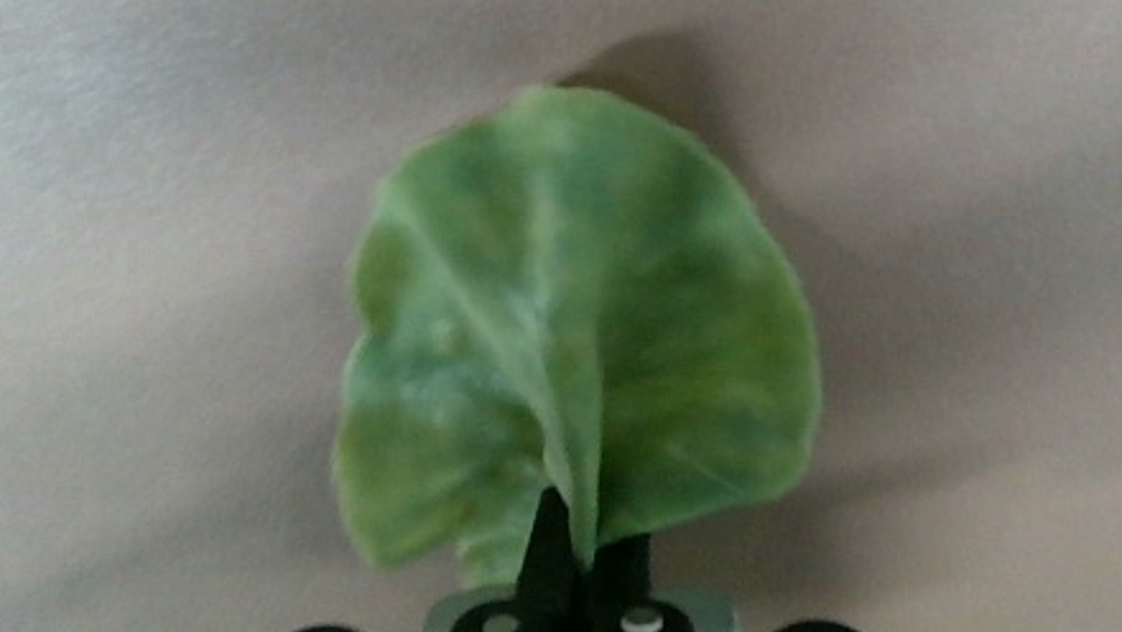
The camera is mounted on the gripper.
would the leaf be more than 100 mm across No
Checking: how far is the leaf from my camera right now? 141 mm, roughly.
